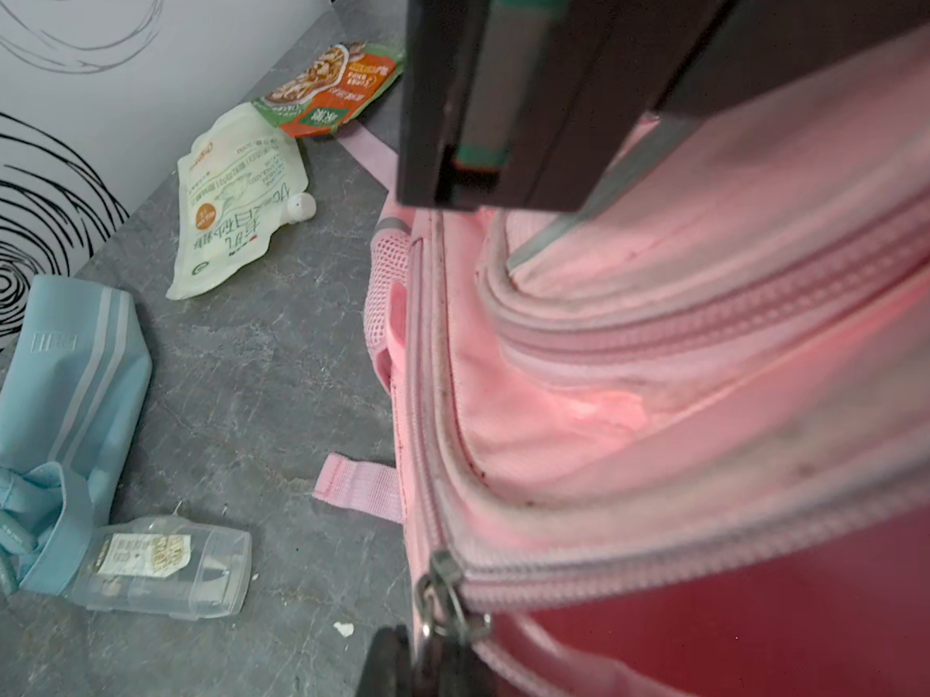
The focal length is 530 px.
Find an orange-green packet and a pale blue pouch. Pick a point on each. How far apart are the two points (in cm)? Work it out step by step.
Orange-green packet: pixel (351, 73), depth: about 51.7 cm
Pale blue pouch: pixel (55, 442), depth: about 34.1 cm
Difference in the image plane: about 35.0 cm
Depth difference = 51.7 - 34.1 = 17.6 cm
Total distance = sqrt(difference in the image plane^2 + depth difference^2) = sqrt(35.0^2 + 17.6^2) = 39.2 cm
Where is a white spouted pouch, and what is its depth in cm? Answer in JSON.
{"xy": [244, 195], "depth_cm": 49.6}
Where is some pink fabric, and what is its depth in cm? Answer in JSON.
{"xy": [355, 485], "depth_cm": 30.5}
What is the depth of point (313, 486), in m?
0.315
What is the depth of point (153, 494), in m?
0.358
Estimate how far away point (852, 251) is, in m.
0.062
